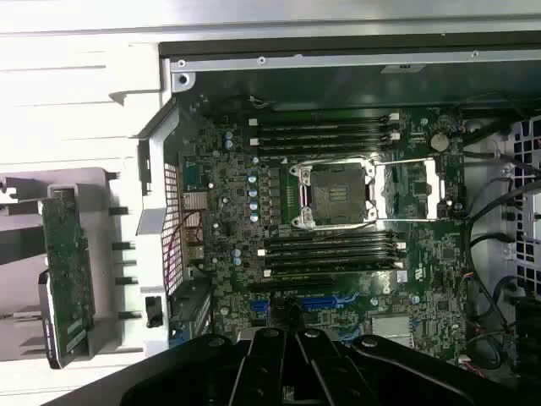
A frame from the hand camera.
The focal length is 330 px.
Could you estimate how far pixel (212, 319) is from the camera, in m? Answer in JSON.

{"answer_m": 0.36}

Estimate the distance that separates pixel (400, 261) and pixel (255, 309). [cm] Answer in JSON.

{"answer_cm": 16}

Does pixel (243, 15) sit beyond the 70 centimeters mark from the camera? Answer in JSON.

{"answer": false}

